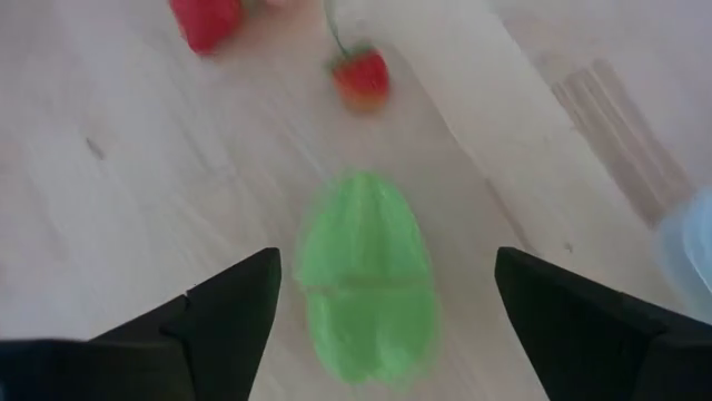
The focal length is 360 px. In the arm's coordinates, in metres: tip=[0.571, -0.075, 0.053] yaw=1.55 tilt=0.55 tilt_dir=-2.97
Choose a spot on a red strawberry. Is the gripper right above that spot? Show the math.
Red strawberry: pixel (359, 70)
Spot straight below the gripper: (393, 267)
Gap right in the picture: about -0.013 m
Gap up in the picture: about 0.083 m
Picture right, in the arm's axes = (cos(yaw), sin(yaw)) = (cos(1.55), sin(1.55)) = (0.021, 1.000)
Picture up, in the arm's axes = (-sin(yaw), cos(yaw)) = (-1.000, 0.021)
Move = gap right * picture right + gap up * picture up = -0.013 * (0.021, 1.000) + 0.083 * (-1.000, 0.021) = (-0.083, -0.011) m
Goal = tip + move = (0.571, -0.075) + (-0.083, -0.011) = (0.488, -0.086) m
Length of the move = sqrt((-0.083)^2 + (-0.011)^2) = 0.084 m
Lined up (within 0.02 m)? 0.084 >= 0.02, so no
